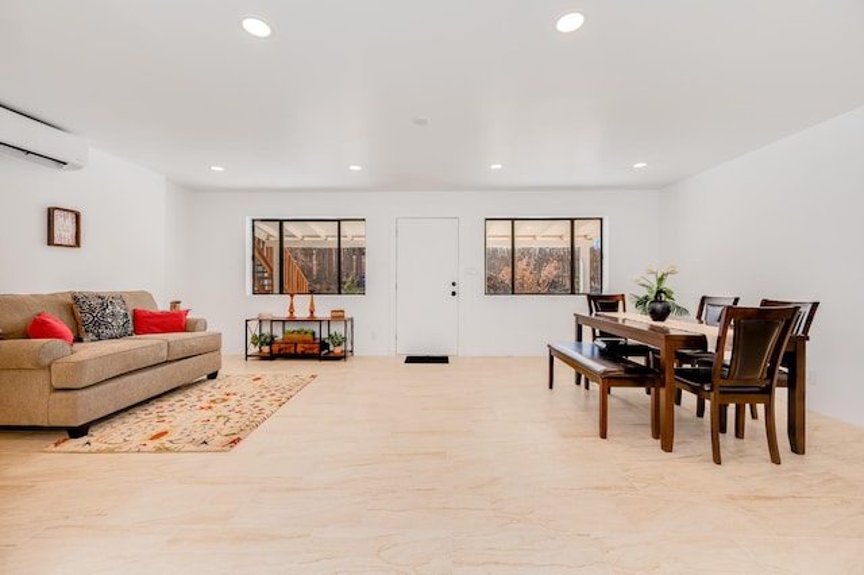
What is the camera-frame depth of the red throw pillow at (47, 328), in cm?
296.1
